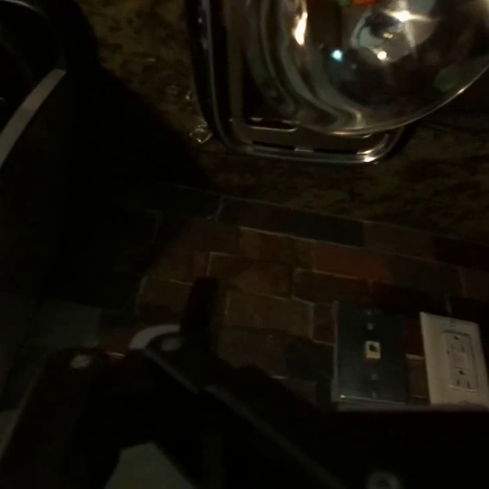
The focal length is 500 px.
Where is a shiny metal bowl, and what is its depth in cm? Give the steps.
Location: (360, 63)
Opposite edges: (250, 67), (487, 67)
Span in pixels = 487 - 250 = 237 px
Physical span ≈ 11.4 cm
Distance from the camera = focal length × physical span / span in pixels = 500 × 11.4 / 237 = 24.1 cm
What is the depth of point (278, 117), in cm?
32.6
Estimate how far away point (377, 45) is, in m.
0.235
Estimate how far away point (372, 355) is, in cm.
55.7
